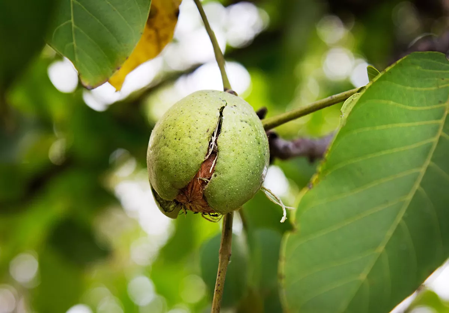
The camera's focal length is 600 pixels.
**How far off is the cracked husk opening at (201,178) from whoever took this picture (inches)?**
8.6

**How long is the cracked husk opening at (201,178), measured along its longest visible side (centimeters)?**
4.0

